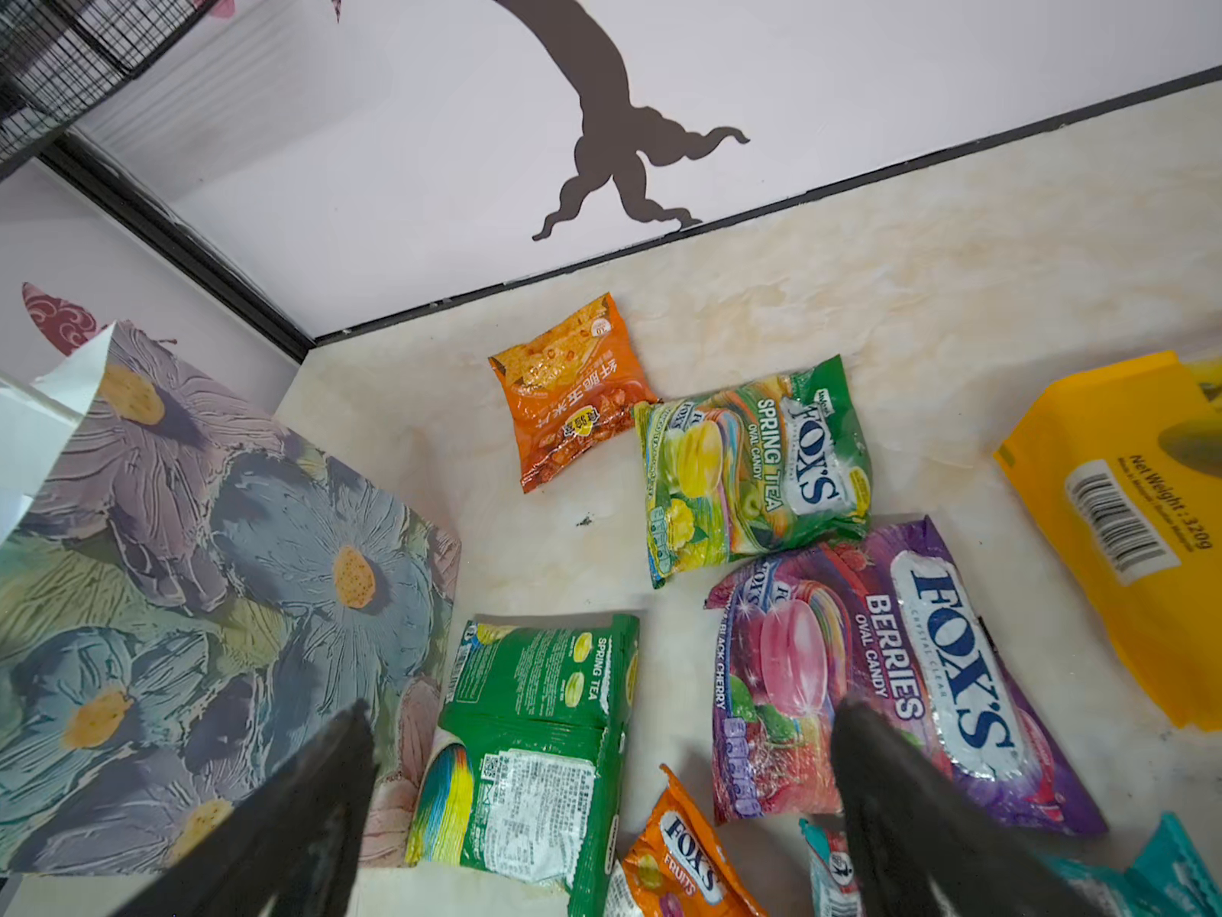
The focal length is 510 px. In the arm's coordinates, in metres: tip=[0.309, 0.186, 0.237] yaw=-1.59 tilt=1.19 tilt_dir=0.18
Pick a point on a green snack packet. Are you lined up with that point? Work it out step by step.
Green snack packet: pixel (754, 453)
Where the gripper would land if it went straight down: (790, 813)
Offset right in the image: about 0.024 m, ignoring height (the point only appears left of the landing spot because of the viewpoint)
Offset up in the image: about 0.171 m
Image right, in the arm's axes = (cos(yaw), sin(yaw)) = (cos(-1.59), sin(-1.59)) = (-0.019, -1.000)
Image up, in the arm's axes = (-sin(yaw), cos(yaw)) = (1.000, -0.019)
Move = offset right * image right + offset up * image up = 0.024 * (-0.019, -1.000) + 0.171 * (1.000, -0.019) = (0.171, -0.027) m
New position = tip + move = (0.309, 0.186) + (0.171, -0.027) = (0.480, 0.159) m
Length of the move = sqrt(0.171^2 + (-0.027)^2) = 0.173 m
Lined up (within 0.02 m)? 0.173 >= 0.02, so no
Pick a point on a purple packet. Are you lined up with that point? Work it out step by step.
Purple packet: pixel (846, 619)
Where the gripper would land if it went straight down: (790, 813)
Offset right in the image: about 0.048 m
Offset up in the image: about 0.072 m
Image right, in the arm's axes = (cos(yaw), sin(yaw)) = (cos(-1.59), sin(-1.59)) = (-0.019, -1.000)
Image up, in the arm's axes = (-sin(yaw), cos(yaw)) = (1.000, -0.019)
Move = offset right * image right + offset up * image up = 0.048 * (-0.019, -1.000) + 0.072 * (1.000, -0.019) = (0.071, -0.049) m
New position = tip + move = (0.309, 0.186) + (0.071, -0.049) = (0.380, 0.137) m
Length of the move = sqrt(0.071^2 + (-0.049)^2) = 0.086 m
Lined up (within 0.02 m)? 0.086 >= 0.02, so no
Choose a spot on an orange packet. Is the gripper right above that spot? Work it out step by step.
Orange packet: pixel (571, 377)
Where the gripper would land if it went straight down: (790, 813)
Offset right in the image: about -0.121 m
Offset up in the image: about 0.317 m
Image right, in the arm's axes = (cos(yaw), sin(yaw)) = (cos(-1.59), sin(-1.59)) = (-0.019, -1.000)
Image up, in the arm's axes = (-sin(yaw), cos(yaw)) = (1.000, -0.019)
Move = offset right * image right + offset up * image up = -0.121 * (-0.019, -1.000) + 0.317 * (1.000, -0.019) = (0.319, 0.115) m
New position = tip + move = (0.309, 0.186) + (0.319, 0.115) = (0.628, 0.301) m
Length of the move = sqrt(0.319^2 + 0.115^2) = 0.339 m
Lined up (within 0.02 m)? 0.339 >= 0.02, so no
